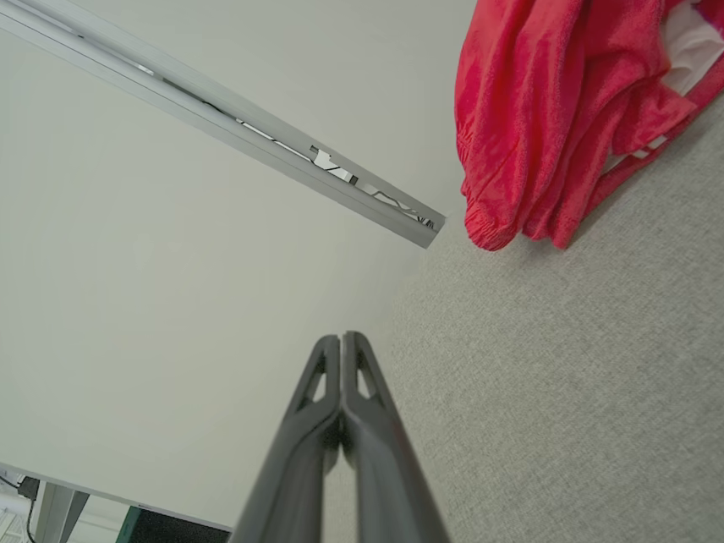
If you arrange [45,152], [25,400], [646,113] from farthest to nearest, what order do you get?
[25,400]
[45,152]
[646,113]

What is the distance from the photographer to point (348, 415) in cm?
7.5

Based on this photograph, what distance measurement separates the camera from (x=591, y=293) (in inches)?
8.38

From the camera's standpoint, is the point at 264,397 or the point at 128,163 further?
the point at 264,397

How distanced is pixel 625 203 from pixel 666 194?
0.02m

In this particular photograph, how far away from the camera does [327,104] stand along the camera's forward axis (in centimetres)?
66.2

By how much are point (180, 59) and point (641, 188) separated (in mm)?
633

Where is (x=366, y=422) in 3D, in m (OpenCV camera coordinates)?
(0.001, 0.027, 0.072)

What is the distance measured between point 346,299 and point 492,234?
57.1cm

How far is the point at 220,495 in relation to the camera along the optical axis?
1025mm

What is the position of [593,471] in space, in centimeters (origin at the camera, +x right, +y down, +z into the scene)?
(9.5, 8.3, 16.8)

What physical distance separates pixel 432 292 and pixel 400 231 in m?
0.39

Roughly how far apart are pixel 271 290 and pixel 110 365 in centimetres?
39.3

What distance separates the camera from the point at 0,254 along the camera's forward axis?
70.2 cm

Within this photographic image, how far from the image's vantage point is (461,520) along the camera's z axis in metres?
0.21

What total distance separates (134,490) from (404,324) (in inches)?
40.19

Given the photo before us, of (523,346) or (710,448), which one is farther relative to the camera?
(523,346)

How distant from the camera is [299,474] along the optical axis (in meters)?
0.06

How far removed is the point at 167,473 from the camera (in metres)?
0.98

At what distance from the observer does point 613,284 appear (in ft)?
0.67

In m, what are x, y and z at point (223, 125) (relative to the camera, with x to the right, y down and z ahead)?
(-0.219, -0.229, 0.661)

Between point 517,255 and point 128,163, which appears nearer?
point 517,255

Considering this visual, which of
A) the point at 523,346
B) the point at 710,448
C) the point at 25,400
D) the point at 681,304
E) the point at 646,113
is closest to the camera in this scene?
the point at 710,448
